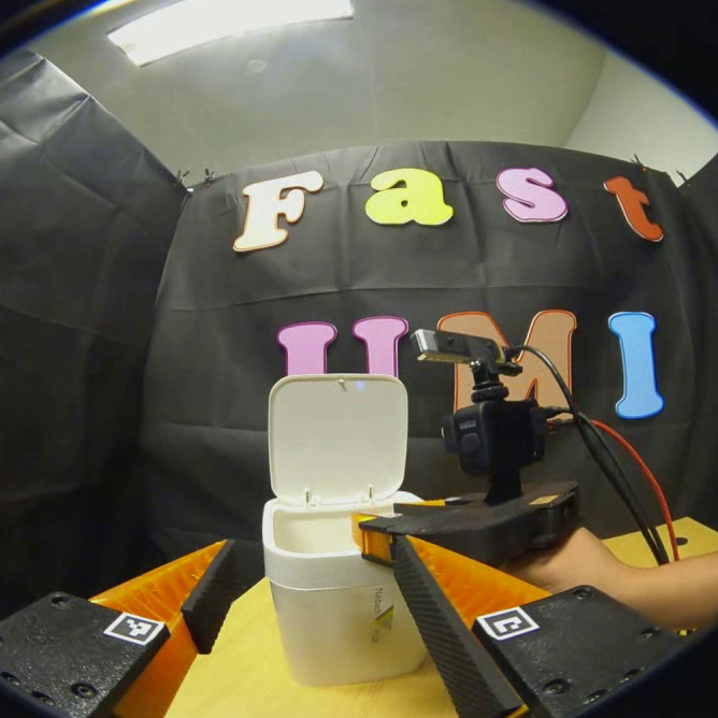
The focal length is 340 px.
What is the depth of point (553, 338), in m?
0.597
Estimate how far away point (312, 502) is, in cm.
44.0
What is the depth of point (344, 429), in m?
0.440
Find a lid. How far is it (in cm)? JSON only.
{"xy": [336, 412], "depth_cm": 43.5}
